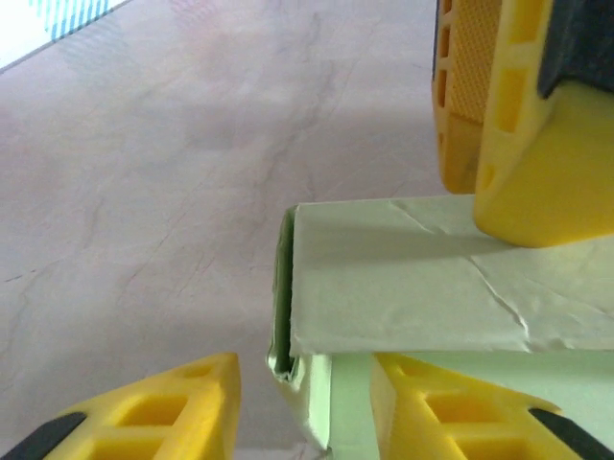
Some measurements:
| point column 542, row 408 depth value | 6.3 cm |
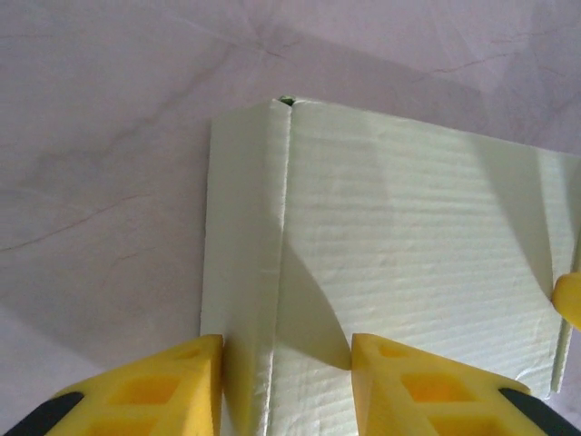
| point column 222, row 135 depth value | 9.8 cm |
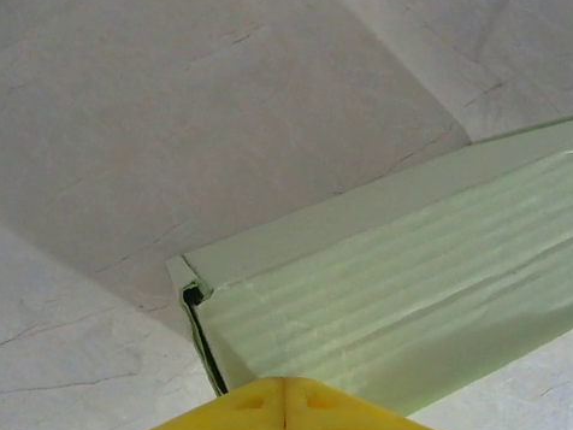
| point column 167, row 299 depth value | 18.6 cm |
